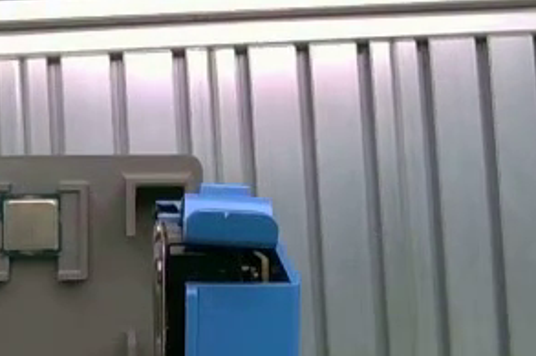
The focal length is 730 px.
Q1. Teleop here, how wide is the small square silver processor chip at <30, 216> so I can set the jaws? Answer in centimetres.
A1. 3

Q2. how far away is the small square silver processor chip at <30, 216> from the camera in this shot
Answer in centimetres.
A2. 42

